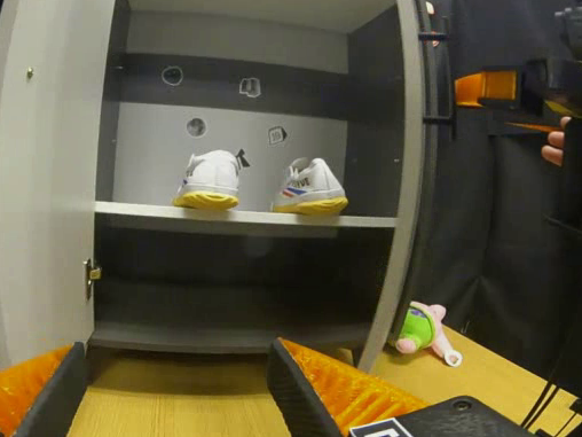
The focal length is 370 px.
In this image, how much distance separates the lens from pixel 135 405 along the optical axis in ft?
1.434

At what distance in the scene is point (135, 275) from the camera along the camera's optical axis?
674 millimetres

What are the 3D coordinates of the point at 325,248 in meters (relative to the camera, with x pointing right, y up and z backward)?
(0.079, -0.075, -0.808)

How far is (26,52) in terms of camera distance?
193 millimetres

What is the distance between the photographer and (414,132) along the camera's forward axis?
48.7 cm

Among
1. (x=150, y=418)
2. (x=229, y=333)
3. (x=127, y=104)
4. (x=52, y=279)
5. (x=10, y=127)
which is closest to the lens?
(x=10, y=127)

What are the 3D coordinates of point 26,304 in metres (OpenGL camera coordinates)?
(-0.213, -0.090, -0.241)

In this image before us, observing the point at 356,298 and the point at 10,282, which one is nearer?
the point at 10,282

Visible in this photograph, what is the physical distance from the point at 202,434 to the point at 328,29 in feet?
2.885

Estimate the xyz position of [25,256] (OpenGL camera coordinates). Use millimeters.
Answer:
(-211, -41, -239)

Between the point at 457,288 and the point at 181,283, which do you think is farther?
the point at 457,288

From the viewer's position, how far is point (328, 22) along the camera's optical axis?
675mm

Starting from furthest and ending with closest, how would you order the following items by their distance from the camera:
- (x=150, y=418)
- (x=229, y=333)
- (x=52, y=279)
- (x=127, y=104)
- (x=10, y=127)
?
(x=127, y=104), (x=229, y=333), (x=150, y=418), (x=52, y=279), (x=10, y=127)

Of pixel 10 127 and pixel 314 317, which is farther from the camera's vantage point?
pixel 314 317

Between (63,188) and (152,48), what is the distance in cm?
47.4

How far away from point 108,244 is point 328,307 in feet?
1.489

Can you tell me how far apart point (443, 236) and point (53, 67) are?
4.148 ft

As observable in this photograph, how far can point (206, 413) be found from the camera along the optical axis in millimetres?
457

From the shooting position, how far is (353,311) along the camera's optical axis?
653mm

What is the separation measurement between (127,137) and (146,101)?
0.297 ft

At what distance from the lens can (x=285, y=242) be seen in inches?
30.63

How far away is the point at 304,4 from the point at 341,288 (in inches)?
24.86

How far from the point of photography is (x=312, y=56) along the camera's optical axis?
72.7 centimetres
